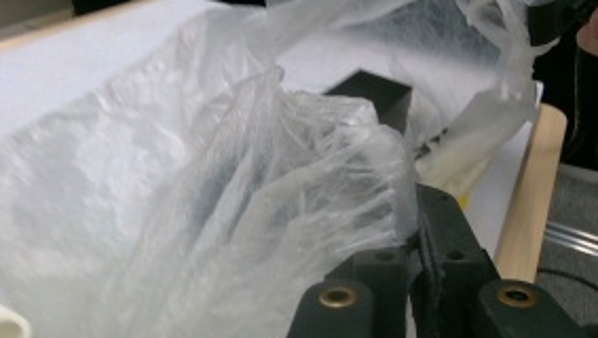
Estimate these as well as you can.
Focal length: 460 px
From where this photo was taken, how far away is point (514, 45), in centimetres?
21.9 centimetres, roughly.
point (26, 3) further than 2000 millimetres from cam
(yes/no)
no
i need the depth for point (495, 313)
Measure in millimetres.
That's 61 millimetres.
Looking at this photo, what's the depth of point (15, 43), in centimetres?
Estimated at 51.3 centimetres.
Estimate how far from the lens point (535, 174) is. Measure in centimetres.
Its depth is about 36.8 centimetres.
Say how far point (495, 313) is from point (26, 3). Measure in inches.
75.0 inches
